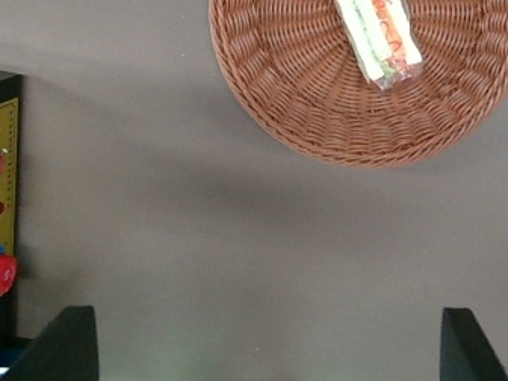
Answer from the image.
Estimate how far the sandwich at pixel (374, 14) sits to the left or right of the gripper tips.
Right by 0.062 metres.
I need to know whether the basket at pixel (283, 76) is less than 0.2 metres from the hand's fingertips.
No.
Would you say the end effector should go up or down, in its camera view, to point directly at the sandwich at pixel (374, 14)?
Up.
gripper pushed 0.2 metres where it points... still short of the sandwich at pixel (374, 14)?
Yes.
